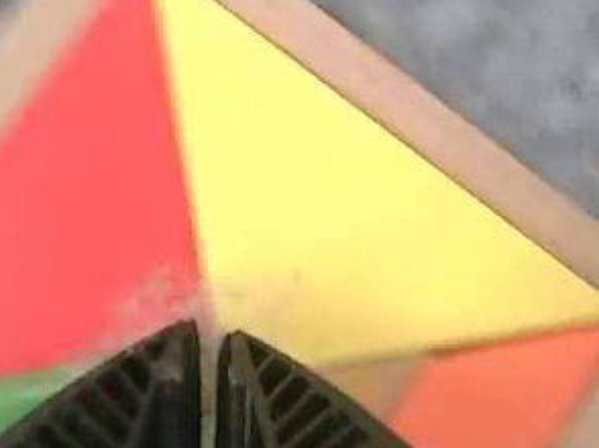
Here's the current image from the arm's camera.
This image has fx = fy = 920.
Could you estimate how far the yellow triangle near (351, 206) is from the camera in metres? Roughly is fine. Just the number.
0.16
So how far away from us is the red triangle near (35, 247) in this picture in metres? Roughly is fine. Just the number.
0.15
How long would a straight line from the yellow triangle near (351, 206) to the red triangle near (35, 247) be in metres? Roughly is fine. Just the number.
0.05
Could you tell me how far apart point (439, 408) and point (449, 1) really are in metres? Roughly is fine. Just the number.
0.07
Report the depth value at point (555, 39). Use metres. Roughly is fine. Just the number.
0.18
